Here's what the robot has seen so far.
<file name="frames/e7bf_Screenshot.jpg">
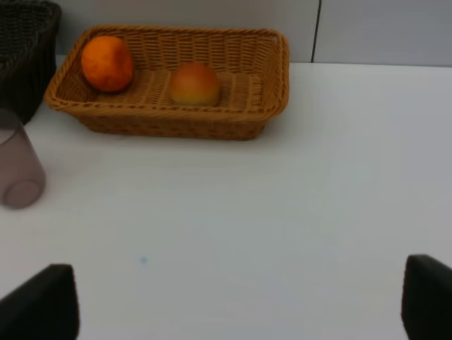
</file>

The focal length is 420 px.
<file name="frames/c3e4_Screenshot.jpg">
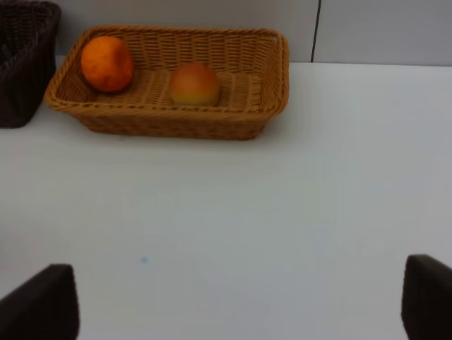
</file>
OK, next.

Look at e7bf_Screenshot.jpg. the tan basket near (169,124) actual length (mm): 295
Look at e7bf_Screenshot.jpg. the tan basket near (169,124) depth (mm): 514
